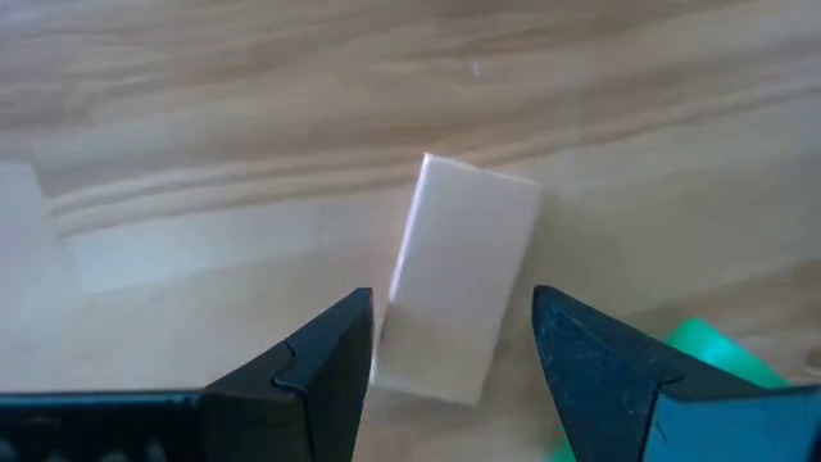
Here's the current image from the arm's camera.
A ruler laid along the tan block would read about 6.2 cm.
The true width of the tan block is 3.1 cm.
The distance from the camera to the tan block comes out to 10.8 cm.
